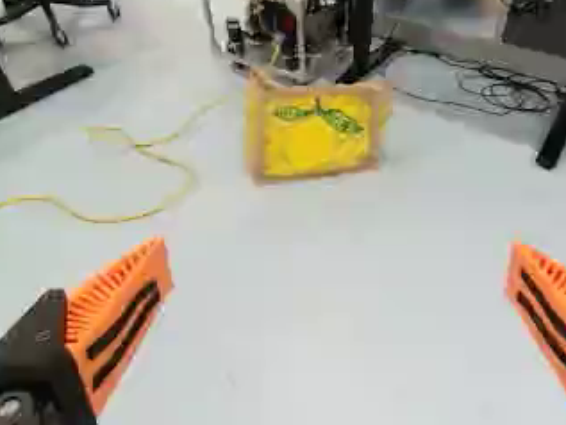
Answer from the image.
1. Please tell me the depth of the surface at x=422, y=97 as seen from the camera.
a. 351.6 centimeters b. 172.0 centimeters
b.
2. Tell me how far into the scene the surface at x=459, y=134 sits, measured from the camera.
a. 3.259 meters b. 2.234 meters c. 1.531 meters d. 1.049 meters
c.
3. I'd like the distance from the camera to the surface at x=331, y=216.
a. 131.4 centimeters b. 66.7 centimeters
a.
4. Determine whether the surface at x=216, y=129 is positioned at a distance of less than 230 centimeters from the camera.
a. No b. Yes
b.
